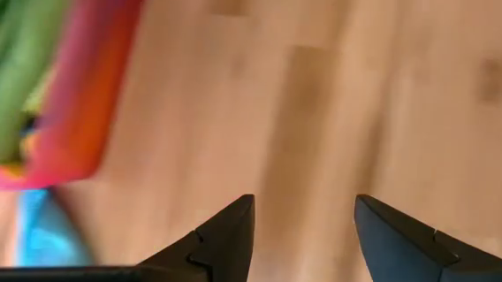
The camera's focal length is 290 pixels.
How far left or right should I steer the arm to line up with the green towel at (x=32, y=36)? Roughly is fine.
18 centimetres left
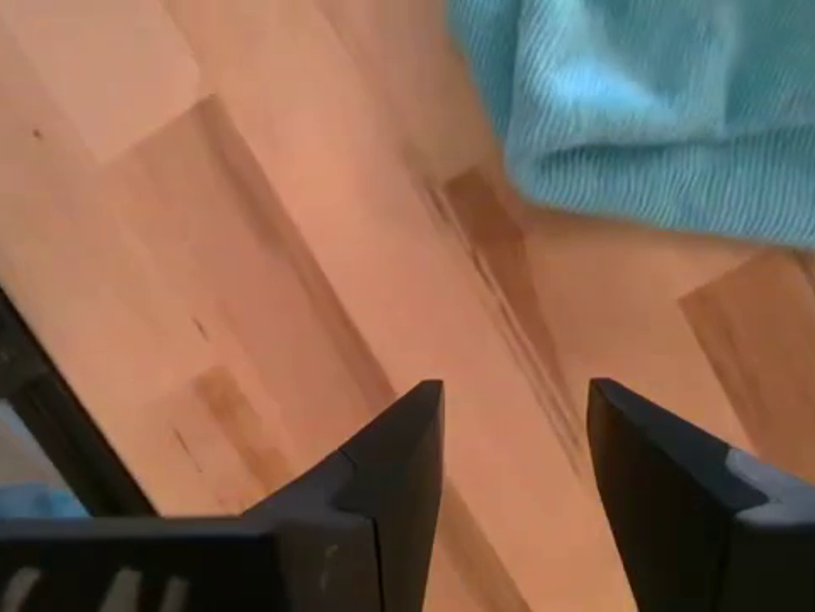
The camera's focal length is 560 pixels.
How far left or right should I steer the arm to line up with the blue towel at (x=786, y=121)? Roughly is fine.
8 centimetres right
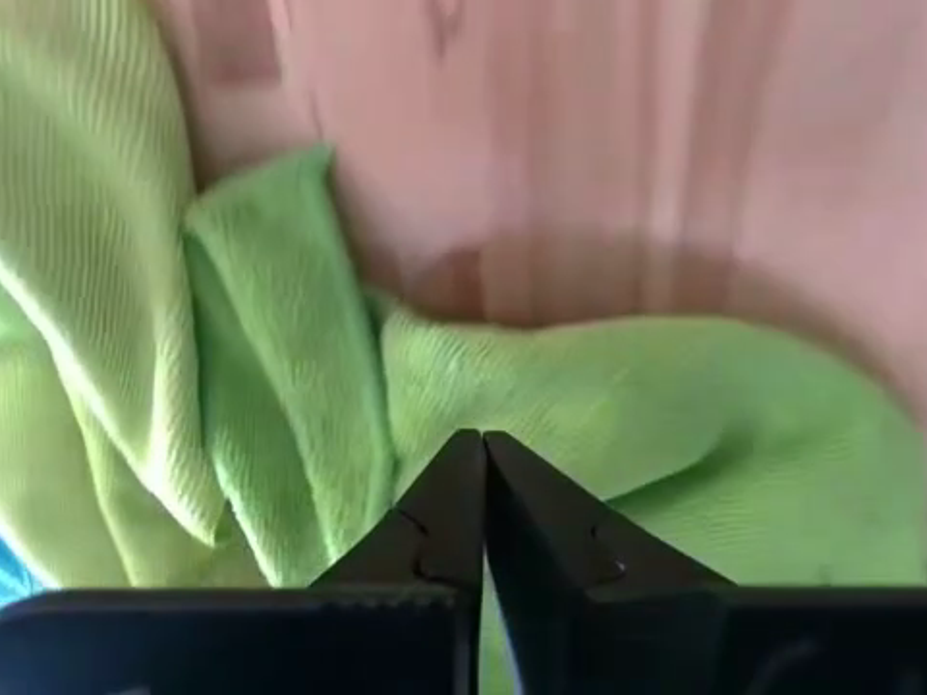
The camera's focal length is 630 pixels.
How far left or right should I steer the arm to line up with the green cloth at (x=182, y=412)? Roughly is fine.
7 centimetres left
